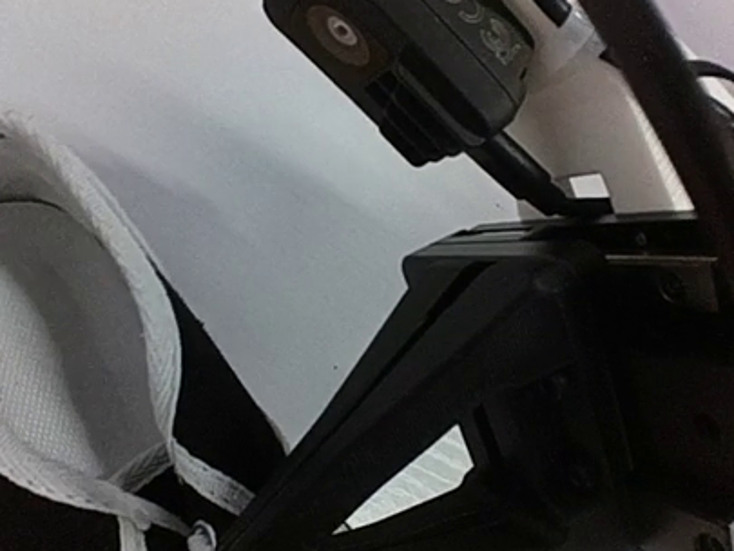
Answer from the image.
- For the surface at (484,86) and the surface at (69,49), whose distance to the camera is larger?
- The surface at (69,49)
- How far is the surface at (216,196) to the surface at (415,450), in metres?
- About 0.145 meters
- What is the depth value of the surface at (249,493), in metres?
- About 0.122 meters
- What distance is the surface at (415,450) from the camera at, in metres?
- About 0.105 meters
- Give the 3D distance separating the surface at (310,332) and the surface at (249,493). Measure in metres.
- About 0.100 meters
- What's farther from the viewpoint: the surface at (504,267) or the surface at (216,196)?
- The surface at (216,196)
